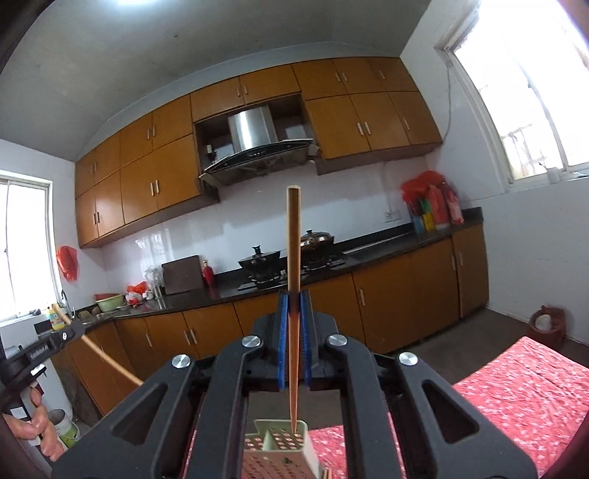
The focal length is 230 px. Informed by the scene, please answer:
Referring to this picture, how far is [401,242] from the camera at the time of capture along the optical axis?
59.04 inches

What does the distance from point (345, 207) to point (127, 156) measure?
1957mm

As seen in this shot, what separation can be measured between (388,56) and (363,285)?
2.042 m

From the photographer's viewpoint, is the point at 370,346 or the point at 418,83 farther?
the point at 418,83

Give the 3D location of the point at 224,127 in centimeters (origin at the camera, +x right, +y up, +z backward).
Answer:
(-59.9, 95.3, -171.1)

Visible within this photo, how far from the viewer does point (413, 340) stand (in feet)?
4.279

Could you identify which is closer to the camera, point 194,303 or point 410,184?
point 194,303

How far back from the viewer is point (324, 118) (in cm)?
148.2

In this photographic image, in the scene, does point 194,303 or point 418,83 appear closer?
point 194,303

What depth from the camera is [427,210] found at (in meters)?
1.626

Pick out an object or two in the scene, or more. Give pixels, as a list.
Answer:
- holder (281, 447)

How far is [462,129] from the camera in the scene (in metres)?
1.205

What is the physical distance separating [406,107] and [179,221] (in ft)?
7.210

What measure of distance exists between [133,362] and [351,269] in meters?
1.846

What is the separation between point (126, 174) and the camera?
1.490 m

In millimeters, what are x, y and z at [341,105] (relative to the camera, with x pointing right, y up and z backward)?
(355, 1013, -1479)

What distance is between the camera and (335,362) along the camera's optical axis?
0.236 ft

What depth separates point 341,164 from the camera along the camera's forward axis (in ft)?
5.471
